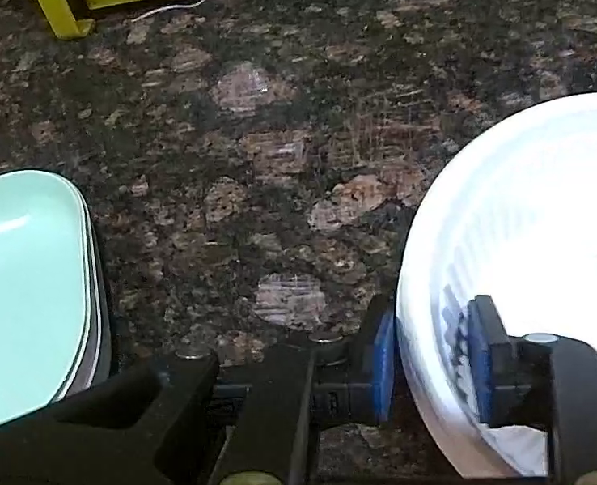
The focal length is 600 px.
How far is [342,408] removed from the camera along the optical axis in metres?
0.10

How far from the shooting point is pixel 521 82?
10.23 inches

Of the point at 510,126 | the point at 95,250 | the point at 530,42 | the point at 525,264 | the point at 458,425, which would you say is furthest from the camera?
the point at 530,42

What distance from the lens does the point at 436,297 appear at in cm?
14.2

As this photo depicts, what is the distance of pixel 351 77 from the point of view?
284 millimetres

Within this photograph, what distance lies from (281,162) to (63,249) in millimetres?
104

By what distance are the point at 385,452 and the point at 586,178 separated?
0.358 feet

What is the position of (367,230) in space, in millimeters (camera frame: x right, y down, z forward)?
(27, -5, 237)

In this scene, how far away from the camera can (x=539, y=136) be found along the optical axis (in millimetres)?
156

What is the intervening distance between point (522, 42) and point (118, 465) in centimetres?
27.5

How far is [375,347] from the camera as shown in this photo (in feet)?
0.38

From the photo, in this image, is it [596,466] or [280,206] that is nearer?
[596,466]

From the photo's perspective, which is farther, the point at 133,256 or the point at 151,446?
the point at 133,256

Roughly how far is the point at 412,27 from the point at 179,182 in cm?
14.3

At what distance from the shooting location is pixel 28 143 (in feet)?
1.03

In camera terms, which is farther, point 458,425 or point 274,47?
point 274,47

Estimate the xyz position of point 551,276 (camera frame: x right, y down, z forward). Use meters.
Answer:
(0.079, 0.012, 0.178)

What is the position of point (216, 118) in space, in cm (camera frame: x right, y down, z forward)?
(-4.1, -5.9, 28.9)

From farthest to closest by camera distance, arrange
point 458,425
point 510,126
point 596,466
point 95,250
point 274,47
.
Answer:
point 274,47
point 95,250
point 510,126
point 458,425
point 596,466

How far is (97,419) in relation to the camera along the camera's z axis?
0.275ft

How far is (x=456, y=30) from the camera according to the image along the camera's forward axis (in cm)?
28.8

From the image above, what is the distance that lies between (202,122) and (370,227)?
0.11 metres

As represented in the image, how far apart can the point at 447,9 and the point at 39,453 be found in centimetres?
29.7
